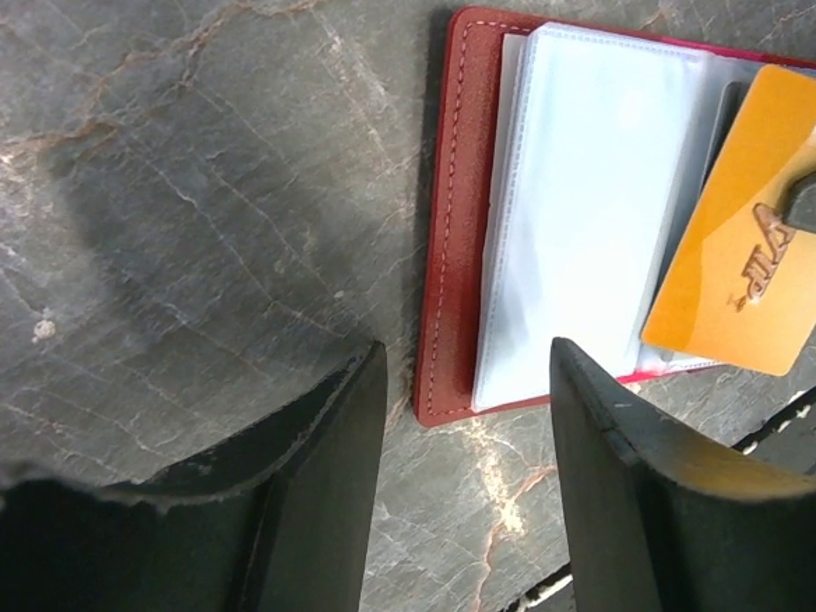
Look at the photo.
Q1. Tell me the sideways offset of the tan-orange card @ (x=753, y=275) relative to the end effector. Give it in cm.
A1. 8.6 centimeters right

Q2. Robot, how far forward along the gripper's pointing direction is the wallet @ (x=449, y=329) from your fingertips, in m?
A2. ~0.007 meters

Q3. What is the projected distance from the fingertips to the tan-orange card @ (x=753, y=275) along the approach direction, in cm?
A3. ~3.4 centimeters

